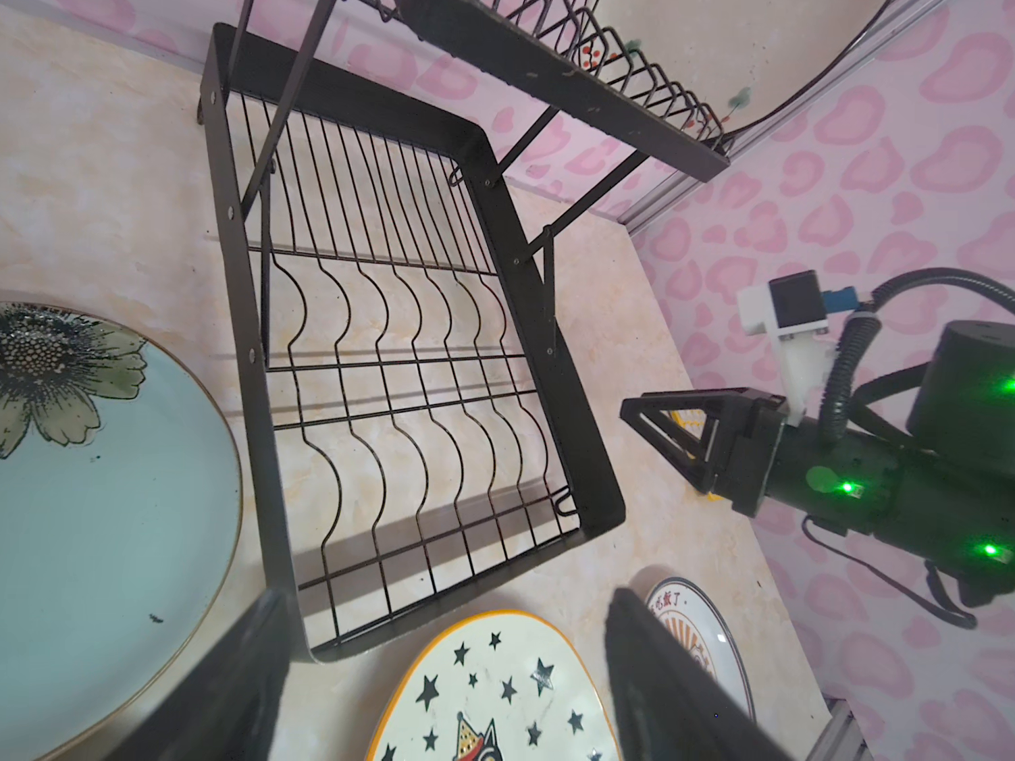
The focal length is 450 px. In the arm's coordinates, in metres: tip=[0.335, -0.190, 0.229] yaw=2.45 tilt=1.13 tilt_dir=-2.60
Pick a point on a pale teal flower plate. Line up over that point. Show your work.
Pale teal flower plate: at (10, 512)
Spot straight below the gripper: (212, 646)
Gap right in the picture ≈ -0.106 m
Gap up in the picture ≈ 0.051 m
Picture right, in the arm's axes = (cos(yaw), sin(yaw)) = (cos(2.45), sin(2.45)) = (-0.770, 0.638)
Picture up, in the arm's axes = (-sin(yaw), cos(yaw)) = (-0.638, -0.770)
Move = gap right × picture right + gap up × picture up = -0.106 × (-0.770, 0.638) + 0.051 × (-0.638, -0.770) = (0.049, -0.107) m
New position = tip + move = (0.335, -0.190) + (0.049, -0.107) = (0.384, -0.297) m
Distance to move = √(0.049² + (-0.107)²) = 0.118 m
Lined up before moving (within 0.02 m)? 0.118 ≥ 0.02, so no
